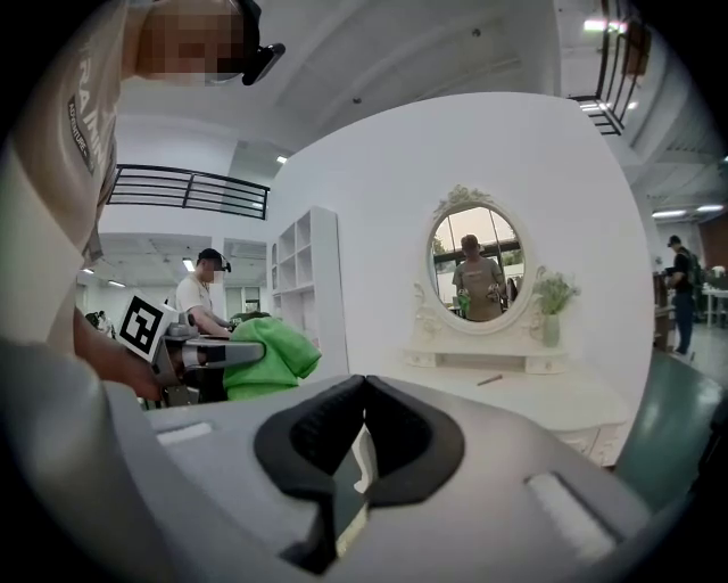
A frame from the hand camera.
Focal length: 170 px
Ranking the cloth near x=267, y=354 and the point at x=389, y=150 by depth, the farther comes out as the point at x=389, y=150.
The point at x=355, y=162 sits 1.3 m from the camera.
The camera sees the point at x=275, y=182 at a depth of 2.7 m.
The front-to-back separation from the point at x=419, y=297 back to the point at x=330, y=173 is 0.6 m.
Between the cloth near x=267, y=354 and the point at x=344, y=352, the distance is 1.2 m.
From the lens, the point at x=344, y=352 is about 1.4 m away.
